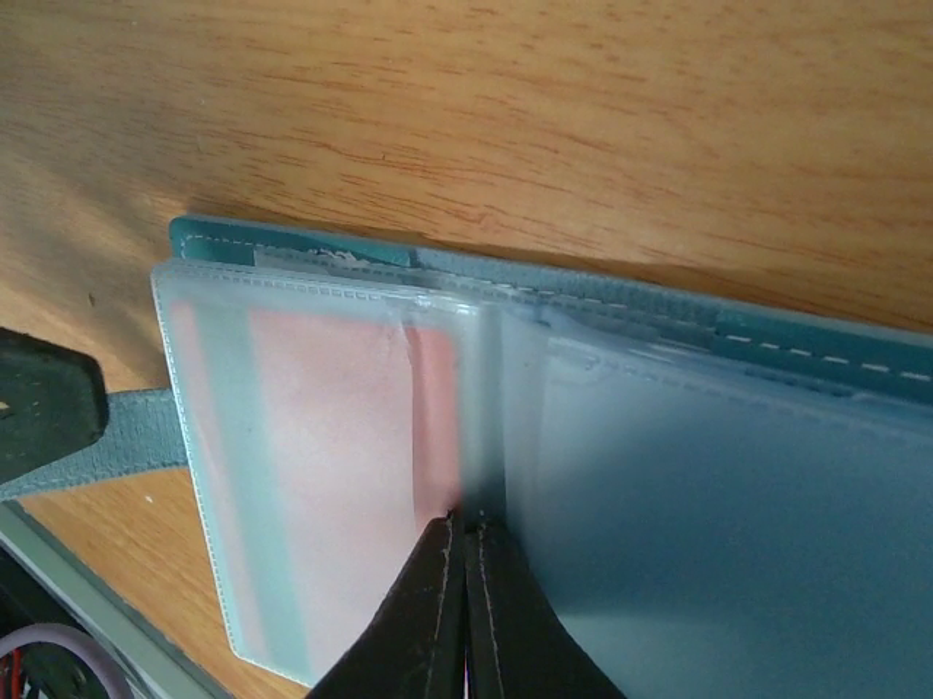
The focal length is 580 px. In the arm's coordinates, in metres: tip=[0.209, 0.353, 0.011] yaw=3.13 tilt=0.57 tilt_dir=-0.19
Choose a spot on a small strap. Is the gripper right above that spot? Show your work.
Small strap: pixel (140, 440)
Going straight down, the gripper lands at: (479, 534)
Offset right in the image ≈ -0.079 m
Offset up in the image ≈ 0.002 m
Image right, in the arm's axes = (cos(yaw), sin(yaw)) = (cos(3.13), sin(3.13)) = (-1.000, 0.012)
Image up, in the arm's axes = (-sin(yaw), cos(yaw)) = (-0.012, -1.000)
Move = offset right × image right + offset up × image up = -0.079 × (-1.000, 0.012) + 0.002 × (-0.012, -1.000) = (0.079, -0.003) m
Target = tip + move = (0.209, 0.353) + (0.079, -0.003) = (0.288, 0.350) m
Distance to move = √(0.079² + (-0.003)²) = 0.079 m
Lined up (within 0.02 m)? 0.079 ≥ 0.02, so no
